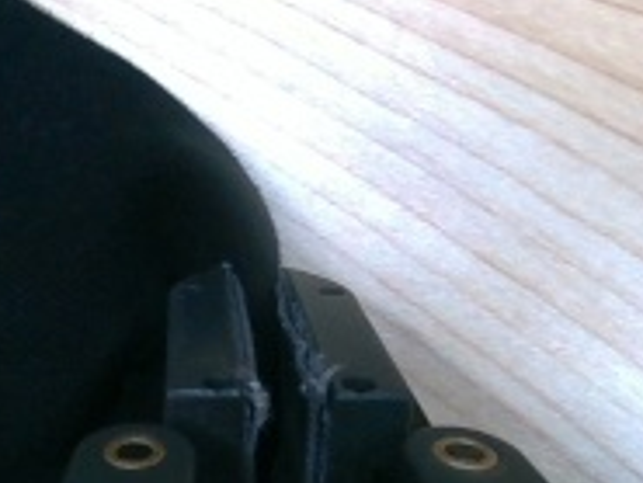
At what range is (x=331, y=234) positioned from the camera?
12.3 centimetres

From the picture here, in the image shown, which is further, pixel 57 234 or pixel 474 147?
pixel 474 147

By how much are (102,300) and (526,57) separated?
82 mm

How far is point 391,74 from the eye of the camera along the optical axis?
5.22 inches

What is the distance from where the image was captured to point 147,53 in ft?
0.435

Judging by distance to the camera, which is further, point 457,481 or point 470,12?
point 470,12

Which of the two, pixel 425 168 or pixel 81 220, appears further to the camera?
pixel 425 168

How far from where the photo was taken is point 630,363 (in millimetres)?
118

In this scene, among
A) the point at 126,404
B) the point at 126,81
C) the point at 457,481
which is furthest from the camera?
the point at 126,81

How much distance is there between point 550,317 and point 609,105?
0.037 metres

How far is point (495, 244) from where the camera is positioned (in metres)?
0.123

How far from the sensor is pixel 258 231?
0.101 metres

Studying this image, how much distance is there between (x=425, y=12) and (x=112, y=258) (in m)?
0.072

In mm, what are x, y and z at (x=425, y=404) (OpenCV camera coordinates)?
(15, 24, 114)

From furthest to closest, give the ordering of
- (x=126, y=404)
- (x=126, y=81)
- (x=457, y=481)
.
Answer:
(x=126, y=81) > (x=126, y=404) > (x=457, y=481)

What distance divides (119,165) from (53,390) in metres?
0.033

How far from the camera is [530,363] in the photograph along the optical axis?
0.117 m

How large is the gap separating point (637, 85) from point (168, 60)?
76 millimetres

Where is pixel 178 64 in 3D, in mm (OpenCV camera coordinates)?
(-25, -31, 132)

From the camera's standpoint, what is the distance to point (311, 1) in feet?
0.450

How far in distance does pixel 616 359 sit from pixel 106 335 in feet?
0.242

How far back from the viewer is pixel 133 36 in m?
0.134

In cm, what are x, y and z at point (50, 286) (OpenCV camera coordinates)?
(-3.6, 0.6, 9.5)
